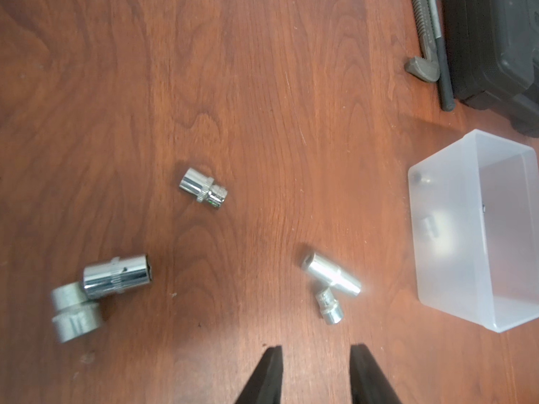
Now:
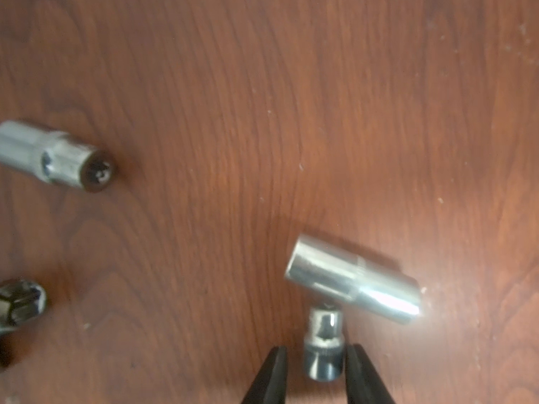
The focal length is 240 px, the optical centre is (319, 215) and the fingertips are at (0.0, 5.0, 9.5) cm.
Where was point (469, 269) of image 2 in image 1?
[376, 275]
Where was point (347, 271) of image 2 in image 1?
[334, 271]
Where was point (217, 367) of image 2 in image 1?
[255, 327]
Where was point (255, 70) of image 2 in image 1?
[297, 171]
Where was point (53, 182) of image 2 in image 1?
[201, 201]
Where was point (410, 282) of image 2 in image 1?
[356, 277]
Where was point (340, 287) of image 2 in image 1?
[331, 276]
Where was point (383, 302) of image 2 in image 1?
[346, 287]
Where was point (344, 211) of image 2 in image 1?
[328, 241]
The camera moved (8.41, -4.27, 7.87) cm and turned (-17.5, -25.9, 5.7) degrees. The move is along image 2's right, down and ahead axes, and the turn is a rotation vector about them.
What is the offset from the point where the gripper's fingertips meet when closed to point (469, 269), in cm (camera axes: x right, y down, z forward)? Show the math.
Match in image 1: (376, 275)
Lens distortion: small
Without the rotation = (376, 275) rotated by (17.5, 25.9, -5.7) degrees = (515, 191)
Shift in y = 191 - 269 = -78 px
Pixels from centre = 191 - 215 = -24 px
Depth = (focal length × move down - pixels from centre × move ahead) / shift = (240 × (-4.27) - (-24) × 7.87) / (-78) = (-1024.8 - (-188.88)) / (-78) = -835.92 / (-78) = 10.7 cm
Right of the camera ≈ 6.7 cm
Down from the camera ≈ 2.2 cm
From the fingertips = (right, down, depth) - fingertips = (6.7, 2.2, 10.7) - (0.0, 5.0, 9.5) = (6.7, -2.8, 1.2) cm
Between the fingers? no
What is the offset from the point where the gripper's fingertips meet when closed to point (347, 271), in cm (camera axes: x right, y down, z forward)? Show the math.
Match in image 1: (334, 271)
Lens distortion: small
Without the rotation = (334, 271) rotated by (17.5, 25.9, -5.7) degrees = (456, 190)
Shift in x = 456 - 347 = 109 px
Pixels from centre = 456 - 319 = 137 px
Depth = (focal length × move right - pixels from centre × move ahead) / shift = (240 × 8.41 - 137 × 7.87) / 109 = (2018.4 - 1078.19) / 109 = 940.21 / 109 = 8.6 cm
Right of the camera = (x - centre x) × depth / focal length = (347 - 319) × 8.6 / 240 = 1.0 cm
Down from the camera = (y - centre y) × depth / focal length = (271 - 215) × 8.6 / 240 = 2.0 cm
From the fingertips = (right, down, depth) - fingertips = (1.0, 2.0, 8.6) - (0.0, 5.0, 9.5) = (1.0, -3.0, -0.9) cm
Between the fingers? no
